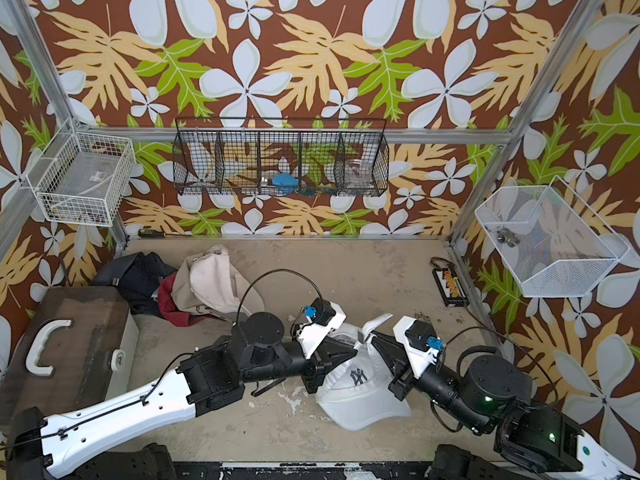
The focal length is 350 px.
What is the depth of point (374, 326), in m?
0.587
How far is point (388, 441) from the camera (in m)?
0.821
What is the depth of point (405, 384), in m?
0.507
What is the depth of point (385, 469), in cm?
78.1
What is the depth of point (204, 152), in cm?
98.0
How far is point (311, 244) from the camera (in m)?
1.228
